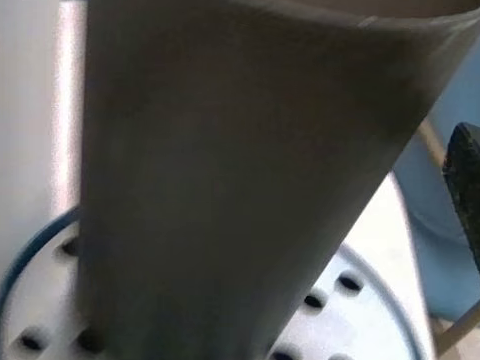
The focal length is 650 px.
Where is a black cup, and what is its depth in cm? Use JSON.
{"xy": [281, 117], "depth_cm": 11.4}
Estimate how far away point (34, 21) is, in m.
0.165
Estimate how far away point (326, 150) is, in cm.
12.1
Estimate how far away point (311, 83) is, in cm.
10.8
